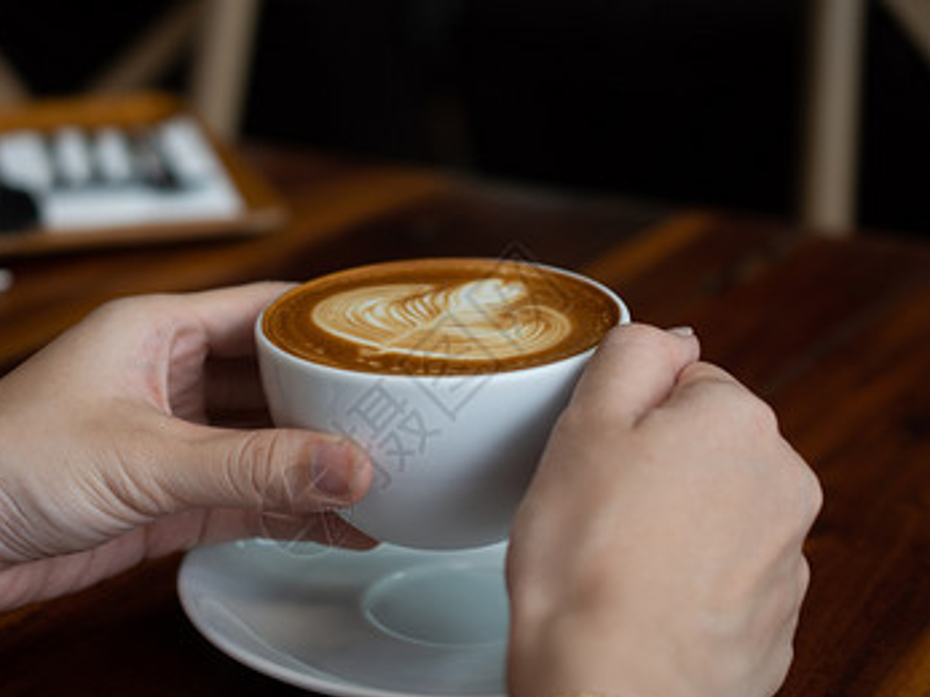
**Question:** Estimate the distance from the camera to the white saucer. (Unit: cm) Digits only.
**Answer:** 55.6

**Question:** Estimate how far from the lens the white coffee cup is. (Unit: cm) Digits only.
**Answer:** 51.6

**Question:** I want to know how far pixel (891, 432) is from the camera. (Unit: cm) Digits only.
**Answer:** 65.9

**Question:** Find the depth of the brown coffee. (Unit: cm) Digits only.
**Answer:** 56.1

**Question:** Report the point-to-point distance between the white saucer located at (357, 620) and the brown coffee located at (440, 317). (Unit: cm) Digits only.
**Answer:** 8.9

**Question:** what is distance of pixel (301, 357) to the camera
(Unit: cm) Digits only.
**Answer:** 53.3

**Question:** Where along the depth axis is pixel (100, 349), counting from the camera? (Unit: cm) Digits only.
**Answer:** 57.3

